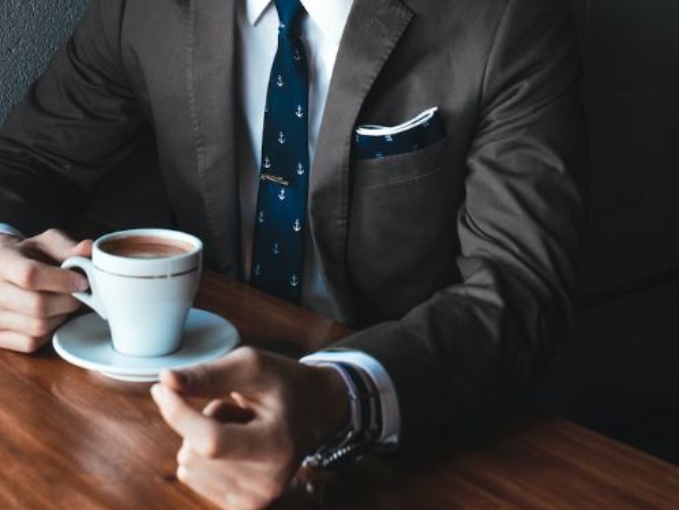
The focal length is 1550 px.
The actual distance between the white saucer @ column 132, row 368 and the white coffee cup @ column 142, row 287 is close to 0.2 ft.
Comparing pixel column 64, row 113 and the white saucer @ column 132, row 368, the more distant object is pixel column 64, row 113.
As far as I can tell, the white coffee cup @ column 142, row 287 is 3.8 ft from the camera.
Along the optical axis, pixel column 361, row 270 is offset behind pixel column 644, row 465 by 1.4 ft.
Looking through the camera, pixel column 242, row 173 is about 5.1 ft away.
The distance separating pixel column 644, row 465 and pixel column 361, row 270 is roughly 1.6 ft.
